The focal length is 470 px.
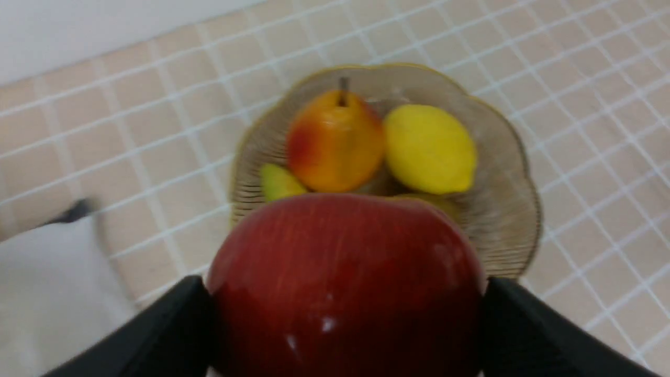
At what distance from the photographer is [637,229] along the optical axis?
44.3 centimetres

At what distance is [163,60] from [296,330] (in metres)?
0.391

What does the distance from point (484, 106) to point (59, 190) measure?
1.151ft

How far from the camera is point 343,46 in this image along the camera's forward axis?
1.559 ft

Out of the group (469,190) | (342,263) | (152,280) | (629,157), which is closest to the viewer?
(342,263)

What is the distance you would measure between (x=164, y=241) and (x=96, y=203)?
0.060 metres

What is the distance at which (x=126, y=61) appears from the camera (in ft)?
1.384

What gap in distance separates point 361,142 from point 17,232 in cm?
25.6

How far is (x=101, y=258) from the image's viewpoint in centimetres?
33.5

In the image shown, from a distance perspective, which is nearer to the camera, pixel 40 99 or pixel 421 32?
pixel 40 99

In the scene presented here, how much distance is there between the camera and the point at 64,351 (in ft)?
0.988

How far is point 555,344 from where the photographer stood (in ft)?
0.273

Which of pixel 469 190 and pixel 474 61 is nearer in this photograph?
pixel 469 190

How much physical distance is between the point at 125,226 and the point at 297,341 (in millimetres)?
301

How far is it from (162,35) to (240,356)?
1.344 feet

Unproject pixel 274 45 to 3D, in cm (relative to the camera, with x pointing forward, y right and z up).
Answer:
(45.8, -6.1, 14.4)

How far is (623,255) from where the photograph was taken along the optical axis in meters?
0.428

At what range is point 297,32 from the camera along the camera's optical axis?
1.546 ft

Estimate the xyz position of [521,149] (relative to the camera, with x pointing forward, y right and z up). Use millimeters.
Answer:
(399, 155, 38)

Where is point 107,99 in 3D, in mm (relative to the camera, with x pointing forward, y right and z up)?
(399, -193, 80)

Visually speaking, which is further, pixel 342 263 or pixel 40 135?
pixel 40 135

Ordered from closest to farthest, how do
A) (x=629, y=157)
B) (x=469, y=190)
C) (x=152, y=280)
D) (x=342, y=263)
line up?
(x=342, y=263)
(x=152, y=280)
(x=469, y=190)
(x=629, y=157)

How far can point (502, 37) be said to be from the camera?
0.517 meters
